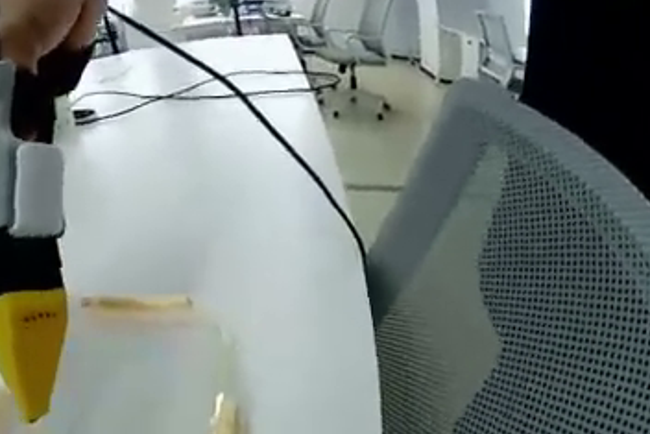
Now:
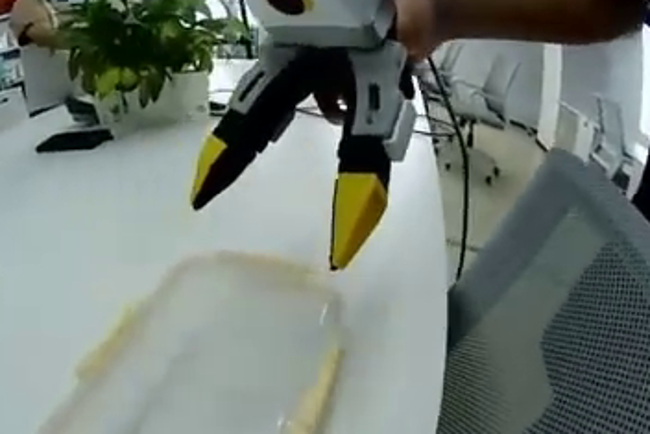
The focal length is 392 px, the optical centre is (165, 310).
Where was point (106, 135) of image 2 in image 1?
out of view
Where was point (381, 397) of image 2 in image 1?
[302, 422]
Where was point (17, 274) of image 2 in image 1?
out of view
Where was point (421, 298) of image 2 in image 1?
[329, 284]
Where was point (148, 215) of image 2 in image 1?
hidden
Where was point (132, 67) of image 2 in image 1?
out of view
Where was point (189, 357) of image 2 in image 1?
[78, 425]
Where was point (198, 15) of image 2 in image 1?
hidden
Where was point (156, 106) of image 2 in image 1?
hidden
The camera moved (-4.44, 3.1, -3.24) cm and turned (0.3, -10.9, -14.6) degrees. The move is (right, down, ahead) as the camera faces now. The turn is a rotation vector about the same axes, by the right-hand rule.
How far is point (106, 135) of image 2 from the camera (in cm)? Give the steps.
In image 1: out of view, so can't triangulate
Estimated depth: about 73.8 cm
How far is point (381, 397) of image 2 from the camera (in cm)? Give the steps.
In image 1: (302, 422)
Lens distortion: too large to triangulate
Estimated depth: about 22.6 cm
